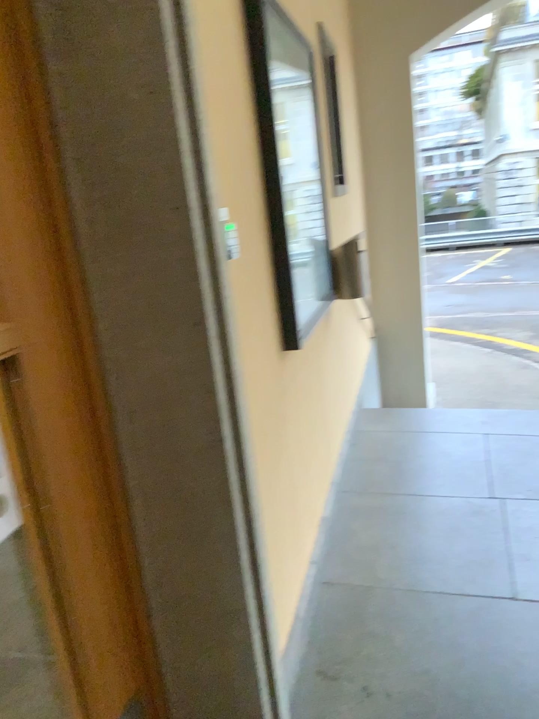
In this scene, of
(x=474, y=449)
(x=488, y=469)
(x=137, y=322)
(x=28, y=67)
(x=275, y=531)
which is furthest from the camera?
(x=474, y=449)

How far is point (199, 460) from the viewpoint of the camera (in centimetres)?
131

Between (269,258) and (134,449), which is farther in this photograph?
(269,258)

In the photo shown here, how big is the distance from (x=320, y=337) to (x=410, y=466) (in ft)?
3.05

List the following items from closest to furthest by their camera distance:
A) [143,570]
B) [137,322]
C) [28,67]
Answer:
[28,67]
[137,322]
[143,570]

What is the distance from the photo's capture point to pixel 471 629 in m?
1.88

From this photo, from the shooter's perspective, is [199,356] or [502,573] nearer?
[199,356]

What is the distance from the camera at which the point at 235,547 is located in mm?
1361

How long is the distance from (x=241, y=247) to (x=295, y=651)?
1.19m

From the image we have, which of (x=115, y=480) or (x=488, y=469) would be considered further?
(x=488, y=469)

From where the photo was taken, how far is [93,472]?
1.23 metres

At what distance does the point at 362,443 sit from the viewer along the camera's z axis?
3.31 meters

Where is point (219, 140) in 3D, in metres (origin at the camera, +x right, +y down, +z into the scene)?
(-0.11, -0.47, 1.33)

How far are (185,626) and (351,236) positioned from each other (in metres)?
2.07

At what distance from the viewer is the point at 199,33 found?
115 cm

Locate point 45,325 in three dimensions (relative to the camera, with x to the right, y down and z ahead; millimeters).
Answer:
(-410, -47, 1099)

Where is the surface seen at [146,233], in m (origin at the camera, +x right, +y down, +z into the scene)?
(-0.24, -0.24, 1.19)

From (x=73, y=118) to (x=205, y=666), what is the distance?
1260 mm

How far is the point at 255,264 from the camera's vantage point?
5.46 ft

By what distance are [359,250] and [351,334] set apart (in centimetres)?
50

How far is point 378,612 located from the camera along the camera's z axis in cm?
199

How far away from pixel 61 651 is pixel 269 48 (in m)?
1.80

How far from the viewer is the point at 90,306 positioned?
1.22 m
